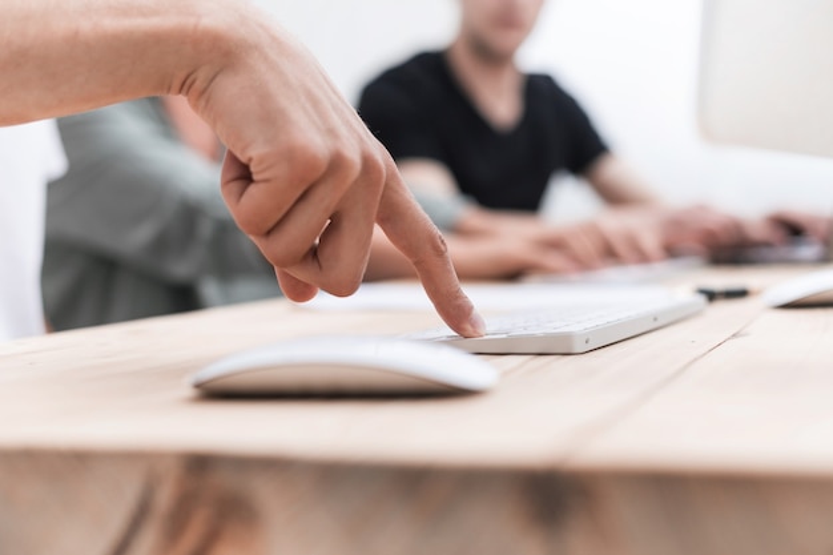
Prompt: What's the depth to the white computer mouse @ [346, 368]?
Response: about 0.575 meters

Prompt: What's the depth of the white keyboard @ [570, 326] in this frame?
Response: about 0.722 meters

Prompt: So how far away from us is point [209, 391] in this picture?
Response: about 0.604 meters

